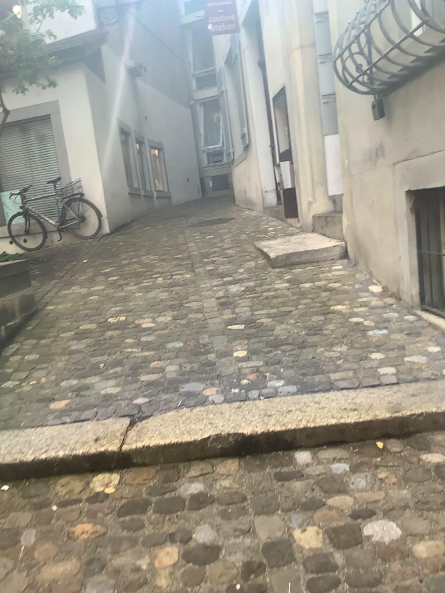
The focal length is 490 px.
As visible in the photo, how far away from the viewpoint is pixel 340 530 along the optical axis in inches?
62.8

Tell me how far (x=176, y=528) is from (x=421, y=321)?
187 cm

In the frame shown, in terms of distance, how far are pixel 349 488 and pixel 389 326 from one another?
1.31 metres

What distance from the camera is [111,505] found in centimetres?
181

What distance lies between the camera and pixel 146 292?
13.1 feet

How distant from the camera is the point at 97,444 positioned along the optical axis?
2059 mm

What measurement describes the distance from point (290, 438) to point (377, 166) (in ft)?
6.75

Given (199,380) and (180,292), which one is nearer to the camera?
(199,380)

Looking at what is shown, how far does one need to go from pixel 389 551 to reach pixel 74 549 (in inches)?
39.9

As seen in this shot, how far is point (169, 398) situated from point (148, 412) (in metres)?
0.14

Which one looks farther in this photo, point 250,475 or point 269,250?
point 269,250

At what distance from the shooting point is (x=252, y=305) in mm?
3432

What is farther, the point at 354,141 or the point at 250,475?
the point at 354,141

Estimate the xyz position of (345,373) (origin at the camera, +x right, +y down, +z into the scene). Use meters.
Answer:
(0.61, 0.41, 2.42)

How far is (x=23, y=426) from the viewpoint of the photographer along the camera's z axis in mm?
2273

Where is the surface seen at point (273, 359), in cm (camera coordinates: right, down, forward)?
(28, 37, 265)

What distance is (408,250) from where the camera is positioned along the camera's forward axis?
9.92 feet

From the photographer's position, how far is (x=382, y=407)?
2109 mm

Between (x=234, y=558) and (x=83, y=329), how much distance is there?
7.04 ft

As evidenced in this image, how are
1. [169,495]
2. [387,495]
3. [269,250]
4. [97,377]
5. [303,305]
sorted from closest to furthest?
[387,495], [169,495], [97,377], [303,305], [269,250]

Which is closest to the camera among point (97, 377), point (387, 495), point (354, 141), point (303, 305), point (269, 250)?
point (387, 495)

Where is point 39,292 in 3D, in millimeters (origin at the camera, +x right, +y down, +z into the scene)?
(-1605, 17, 4328)

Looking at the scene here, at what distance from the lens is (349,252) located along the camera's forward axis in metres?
4.14
